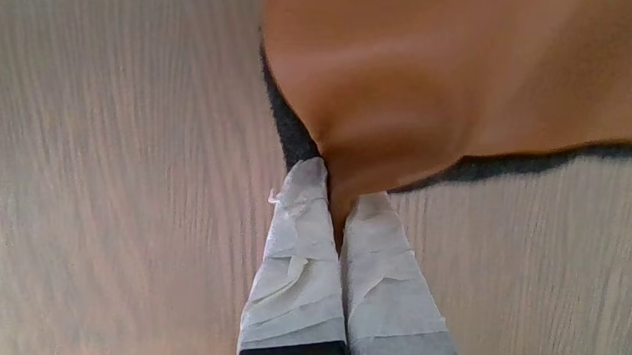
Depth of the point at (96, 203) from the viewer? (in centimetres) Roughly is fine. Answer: roughly 28cm
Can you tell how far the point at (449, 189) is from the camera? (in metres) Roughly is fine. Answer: roughly 0.32m
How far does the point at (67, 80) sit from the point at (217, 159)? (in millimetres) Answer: roughly 89mm
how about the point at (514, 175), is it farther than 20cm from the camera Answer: yes
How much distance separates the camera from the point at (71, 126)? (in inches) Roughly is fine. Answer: roughly 10in
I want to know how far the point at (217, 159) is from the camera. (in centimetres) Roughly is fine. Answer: roughly 28cm
